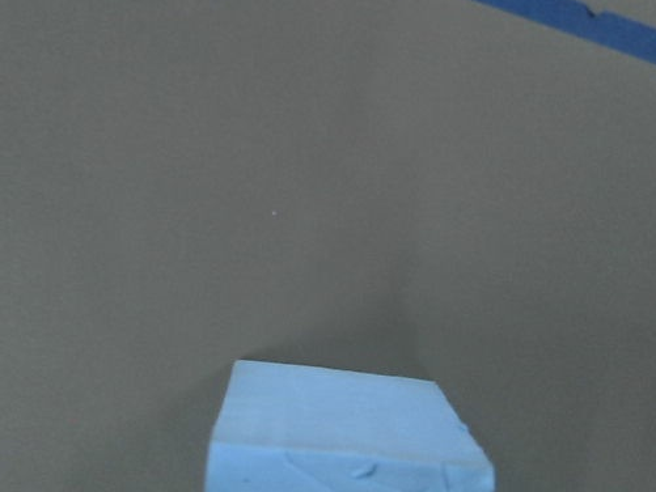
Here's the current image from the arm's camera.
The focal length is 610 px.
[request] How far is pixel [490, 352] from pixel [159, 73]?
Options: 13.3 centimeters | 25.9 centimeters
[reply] 13.3 centimeters
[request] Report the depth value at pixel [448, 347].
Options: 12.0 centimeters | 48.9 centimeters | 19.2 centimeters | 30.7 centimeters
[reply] 19.2 centimeters
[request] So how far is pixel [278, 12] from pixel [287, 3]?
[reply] 0.4 centimeters
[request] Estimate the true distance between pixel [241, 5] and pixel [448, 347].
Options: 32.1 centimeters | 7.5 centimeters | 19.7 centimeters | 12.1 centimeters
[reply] 12.1 centimeters
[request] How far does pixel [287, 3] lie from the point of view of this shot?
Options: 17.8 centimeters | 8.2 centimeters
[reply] 17.8 centimeters
